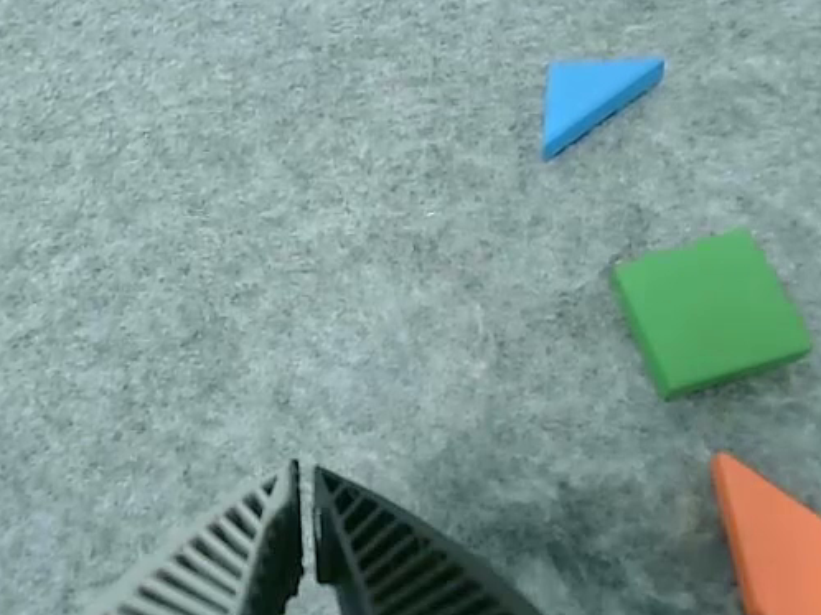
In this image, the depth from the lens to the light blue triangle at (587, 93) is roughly 0.228 meters.
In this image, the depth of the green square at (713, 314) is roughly 0.182 meters.
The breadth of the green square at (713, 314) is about 0.036 meters.
